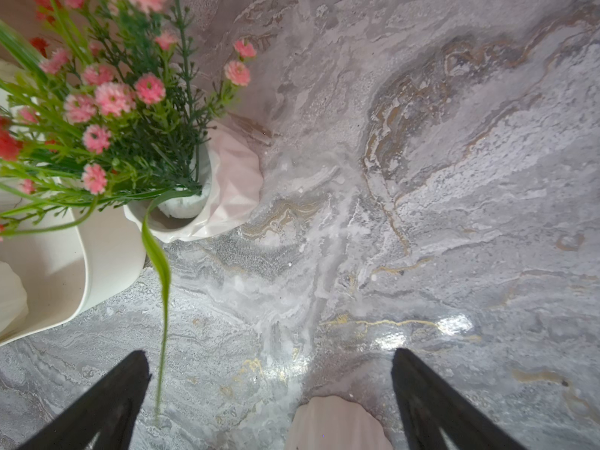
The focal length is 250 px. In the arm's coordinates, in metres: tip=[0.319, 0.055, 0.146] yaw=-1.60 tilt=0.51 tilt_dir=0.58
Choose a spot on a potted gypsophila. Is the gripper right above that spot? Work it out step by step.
Potted gypsophila: at (99, 135)
Going straight down, the gripper lands at: (315, 274)
Offset right in the image ≈ -0.059 m
Offset up in the image ≈ 0.079 m
Image right, in the arm's axes = (cos(yaw), sin(yaw)) = (cos(-1.60), sin(-1.60)) = (-0.029, -1.000)
Image up, in the arm's axes = (-sin(yaw), cos(yaw)) = (1.000, -0.029)
Move = offset right · image right + offset up · image up = -0.059 · (-0.029, -1.000) + 0.079 · (1.000, -0.029) = (0.081, 0.057) m
Target = tip + move = (0.319, 0.055) + (0.081, 0.057) = (0.400, 0.112) m
Length of the move = √(0.081² + 0.057²) = 0.099 m
Lined up (within 0.02 m)? 0.099 ≥ 0.02, so no
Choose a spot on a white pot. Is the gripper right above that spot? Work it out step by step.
White pot: at (237, 180)
Going straight down, the gripper lands at: (315, 274)
Offset right in the image ≈ -0.049 m
Offset up in the image ≈ 0.073 m
Image right, in the arm's axes = (cos(yaw), sin(yaw)) = (cos(-1.60), sin(-1.60)) = (-0.029, -1.000)
Image up, in the arm's axes = (-sin(yaw), cos(yaw)) = (1.000, -0.029)
Move = offset right · image right + offset up · image up = -0.049 · (-0.029, -1.000) + 0.073 · (1.000, -0.029) = (0.074, 0.047) m
Target = tip + move = (0.319, 0.055) + (0.074, 0.047) = (0.393, 0.102) m
Length of the move = √(0.074² + 0.047²) = 0.088 m
Lined up (within 0.02 m)? 0.088 ≥ 0.02, so no
